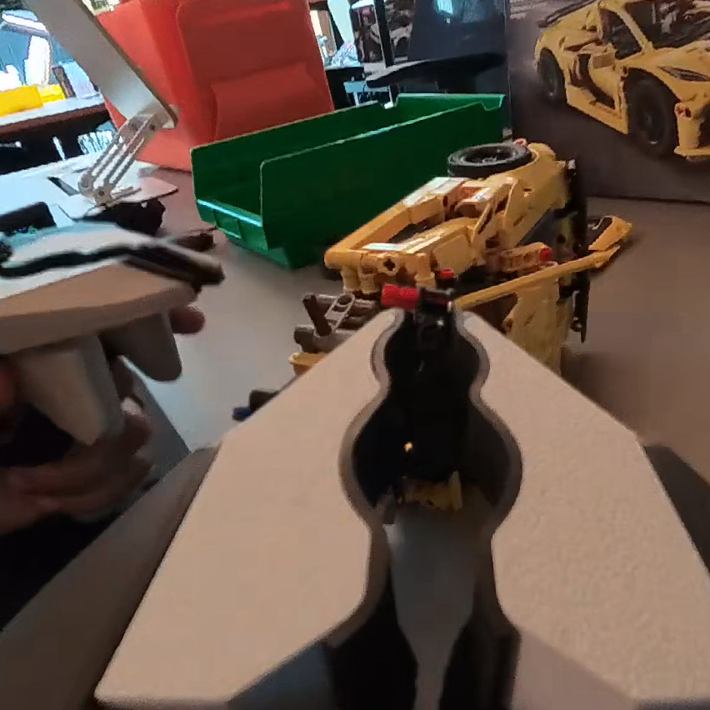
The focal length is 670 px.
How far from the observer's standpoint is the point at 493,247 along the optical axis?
0.299 m

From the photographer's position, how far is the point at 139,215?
2.905ft

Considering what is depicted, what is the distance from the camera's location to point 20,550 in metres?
0.320

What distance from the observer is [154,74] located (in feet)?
3.869

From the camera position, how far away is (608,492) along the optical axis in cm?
8.3

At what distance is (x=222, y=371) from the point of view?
48.5 centimetres
